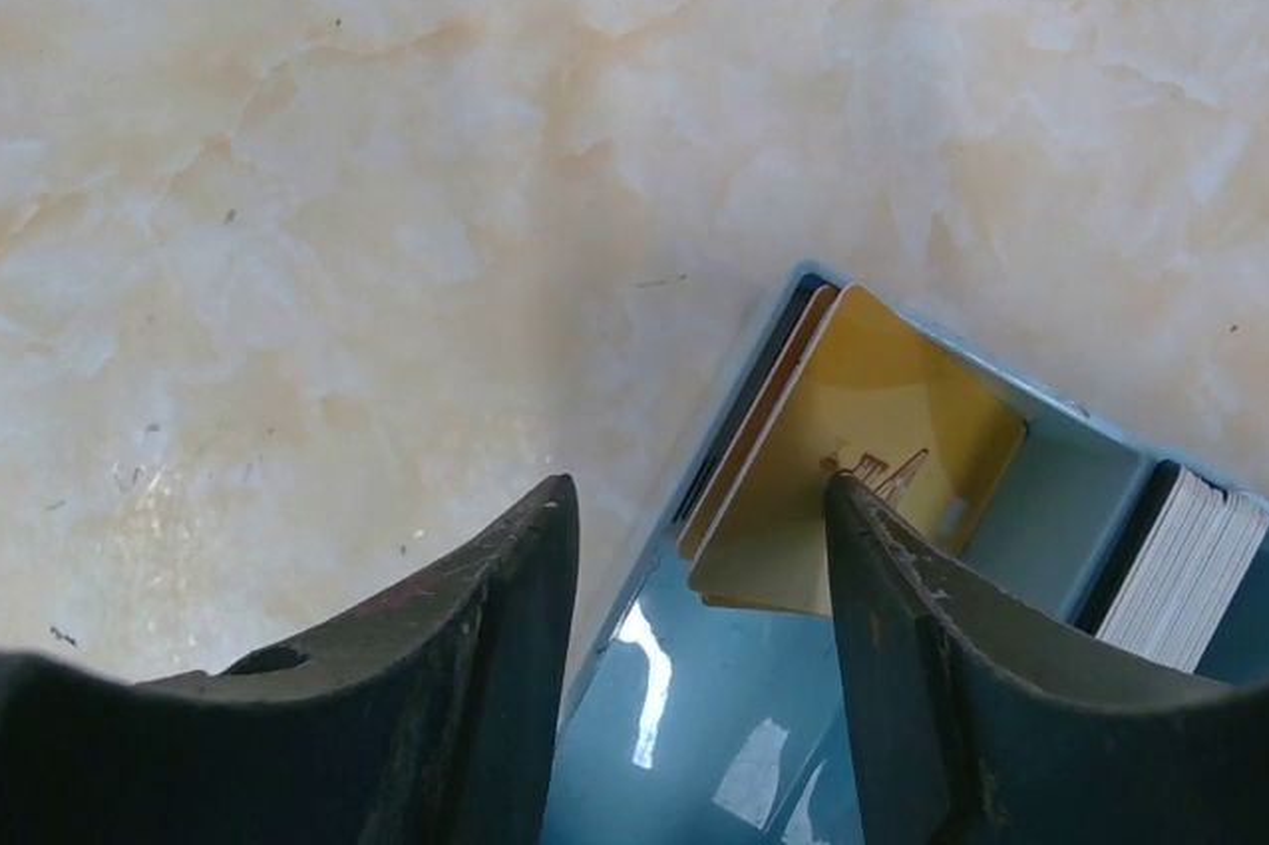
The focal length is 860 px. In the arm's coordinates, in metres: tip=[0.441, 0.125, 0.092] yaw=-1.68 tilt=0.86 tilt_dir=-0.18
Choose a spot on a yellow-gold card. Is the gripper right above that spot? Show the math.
Yellow-gold card: at (890, 416)
Where the gripper would land: (701, 492)
Offset right in the image: about 0.035 m
Offset up in the image: about 0.013 m
Image right, in the arm's axes = (cos(yaw), sin(yaw)) = (cos(-1.68), sin(-1.68)) = (-0.109, -0.994)
Image up, in the arm's axes = (-sin(yaw), cos(yaw)) = (0.994, -0.109)
Move = offset right * image right + offset up * image up = 0.035 * (-0.109, -0.994) + 0.013 * (0.994, -0.109) = (0.009, -0.036) m
Goal = tip + move = (0.441, 0.125) + (0.009, -0.036) = (0.450, 0.089) m
Distance to move = sqrt(0.009^2 + (-0.036)^2) = 0.037 m
Lined up (within 0.02 m)? 0.037 >= 0.02, so no
